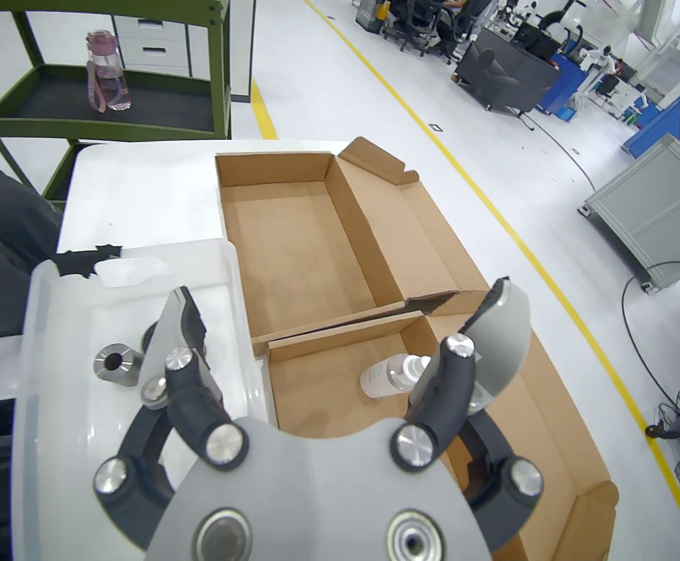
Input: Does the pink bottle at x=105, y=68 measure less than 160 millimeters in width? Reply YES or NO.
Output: YES
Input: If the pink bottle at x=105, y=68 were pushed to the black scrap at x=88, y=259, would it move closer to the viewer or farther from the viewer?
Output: Closer
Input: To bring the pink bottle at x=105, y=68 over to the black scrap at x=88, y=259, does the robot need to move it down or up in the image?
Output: Down
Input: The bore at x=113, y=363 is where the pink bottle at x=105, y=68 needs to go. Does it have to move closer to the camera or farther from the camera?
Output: Closer
